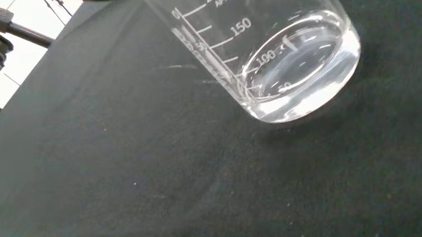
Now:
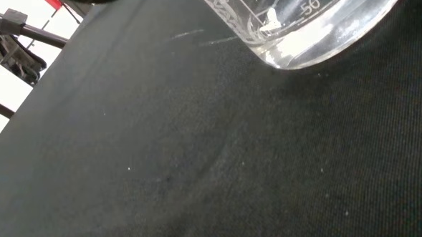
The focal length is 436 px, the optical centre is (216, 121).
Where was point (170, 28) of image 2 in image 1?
[164, 57]
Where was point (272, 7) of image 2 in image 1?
[259, 84]
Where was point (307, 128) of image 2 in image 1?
[279, 171]
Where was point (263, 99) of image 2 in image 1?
[247, 142]
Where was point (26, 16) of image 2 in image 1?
[12, 14]
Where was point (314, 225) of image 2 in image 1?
out of view
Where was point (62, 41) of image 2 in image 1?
[47, 40]
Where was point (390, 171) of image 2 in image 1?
[331, 211]
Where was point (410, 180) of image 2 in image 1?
[342, 218]
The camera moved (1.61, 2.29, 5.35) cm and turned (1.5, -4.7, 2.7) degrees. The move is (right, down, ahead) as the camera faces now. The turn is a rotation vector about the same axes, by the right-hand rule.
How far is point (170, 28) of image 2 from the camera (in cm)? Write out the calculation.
Same point in image 1: (164, 57)
Lens distortion: small
Corrected for the turn = (164, 57) rotated by (-1.5, 4.7, -2.7) degrees = (197, 71)
Parallax in y = 71 − 28 = 43 px
Pixels from centre = 71 − 121 = -50 px
Depth = (focal length × move down − pixels from centre × move ahead) ÷ parallax = (436 × 2.29 − (-50) × 5.35) ÷ 43 = (998.44 − (-267.5)) ÷ 43 = 1265.94 ÷ 43 = 29.4 cm
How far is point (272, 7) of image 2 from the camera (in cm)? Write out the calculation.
Same point in image 1: (259, 84)
Lens distortion: small
Corrected for the turn = (259, 84) rotated by (-1.5, 4.7, -2.7) degrees = (294, 92)
Parallax in y = 92 − 7 = 85 px
Pixels from centre = 92 − 121 = -29 px
Depth = (focal length × move down − pixels from centre × move ahead) ÷ parallax = (436 × 2.29 − (-29) × 5.35) ÷ 85 = (998.44 − (-155.15)) ÷ 85 = 1153.59 ÷ 85 = 13.6 cm
